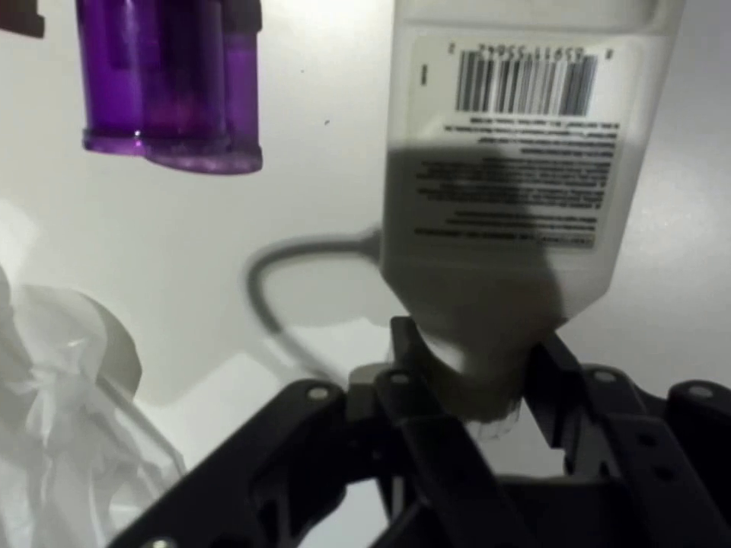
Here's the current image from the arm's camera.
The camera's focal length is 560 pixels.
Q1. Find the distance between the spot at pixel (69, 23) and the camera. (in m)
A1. approx. 0.199 meters

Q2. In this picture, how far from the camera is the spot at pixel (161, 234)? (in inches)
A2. approx. 8.6 inches

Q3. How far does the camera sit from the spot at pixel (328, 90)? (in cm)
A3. approx. 19.6 centimeters

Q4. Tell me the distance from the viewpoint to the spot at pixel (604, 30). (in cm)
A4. approx. 10.5 centimeters

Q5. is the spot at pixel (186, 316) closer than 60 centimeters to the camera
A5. yes

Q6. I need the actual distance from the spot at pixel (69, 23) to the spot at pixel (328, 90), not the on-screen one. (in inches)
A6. approx. 3.7 inches

